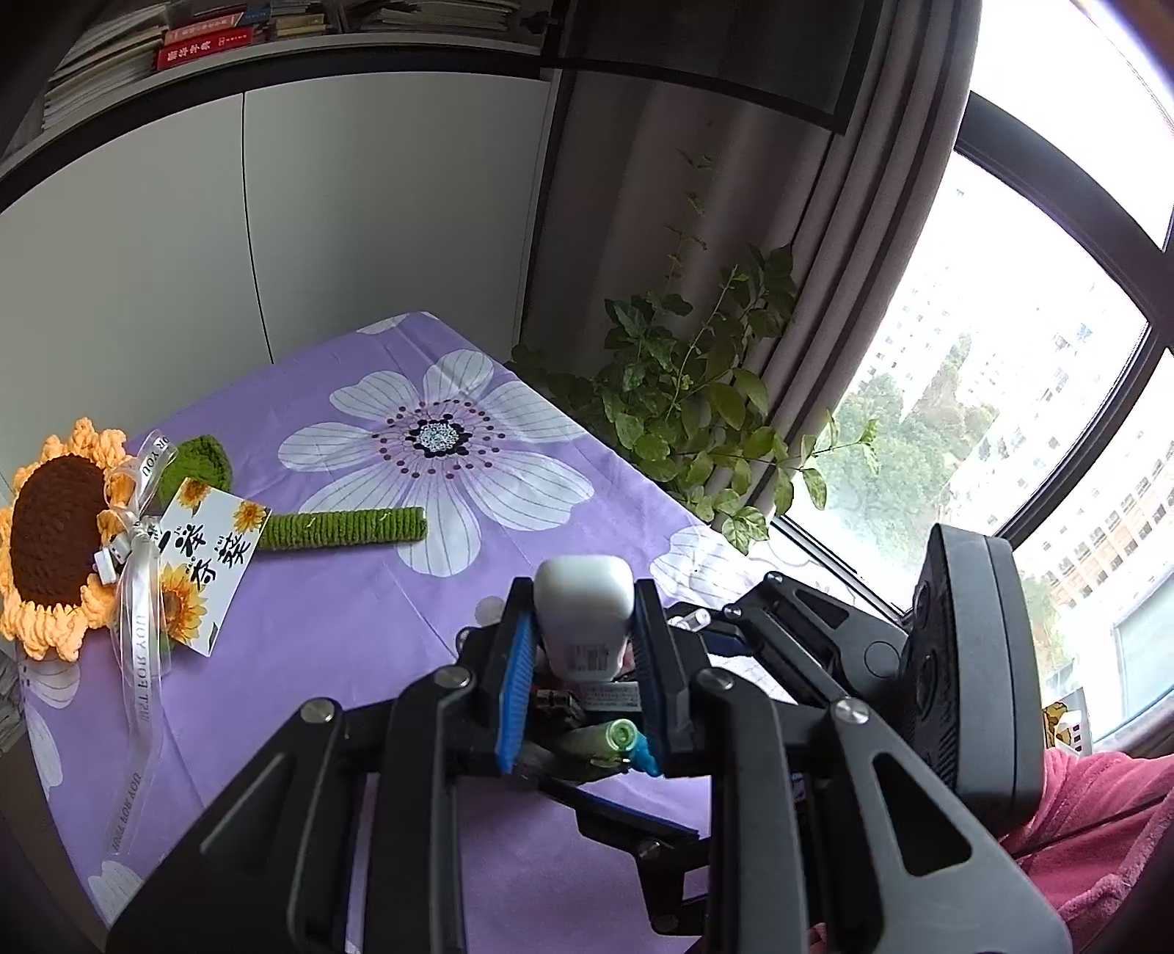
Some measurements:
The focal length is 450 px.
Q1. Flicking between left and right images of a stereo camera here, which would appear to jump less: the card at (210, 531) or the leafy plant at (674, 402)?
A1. the leafy plant

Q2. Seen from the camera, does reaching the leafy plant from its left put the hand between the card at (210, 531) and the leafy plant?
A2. yes

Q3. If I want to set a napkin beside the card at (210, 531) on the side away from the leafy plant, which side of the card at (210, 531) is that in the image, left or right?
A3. left

